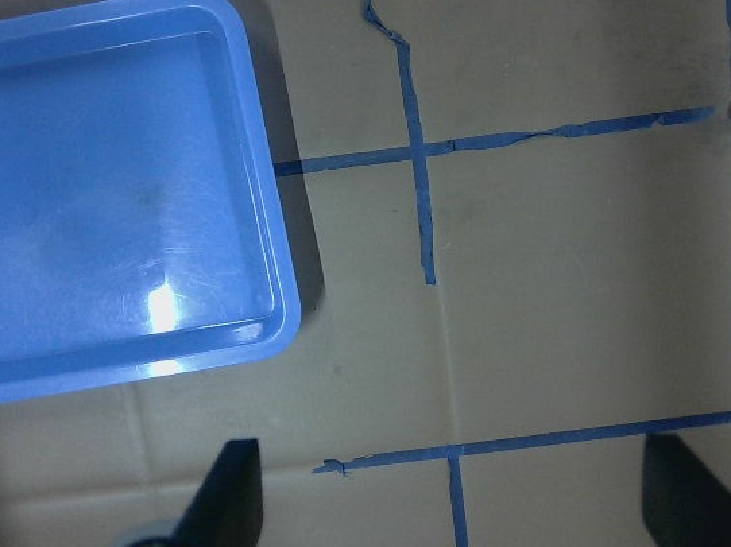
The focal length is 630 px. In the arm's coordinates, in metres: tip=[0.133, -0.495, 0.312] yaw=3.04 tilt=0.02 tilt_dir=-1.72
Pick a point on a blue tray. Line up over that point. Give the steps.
Blue tray: pixel (127, 244)
Going straight down, the gripper lands at: (418, 263)
Gap right in the picture ≈ -0.220 m
Gap up in the picture ≈ 0.021 m
Picture right, in the arm's axes = (cos(yaw), sin(yaw)) = (cos(3.04), sin(3.04)) = (-0.995, 0.101)
Picture up, in the arm's axes = (-sin(yaw), cos(yaw)) = (-0.101, -0.995)
Move = gap right × picture right + gap up × picture up = -0.220 × (-0.995, 0.101) + 0.021 × (-0.101, -0.995) = (0.217, -0.043) m
Target = tip + move = (0.133, -0.495) + (0.217, -0.043) = (0.350, -0.538) m
Distance to move = √(0.217² + (-0.043)²) = 0.221 m
Lined up to begin with (within 0.02 m)? 0.221 ≥ 0.02, so no
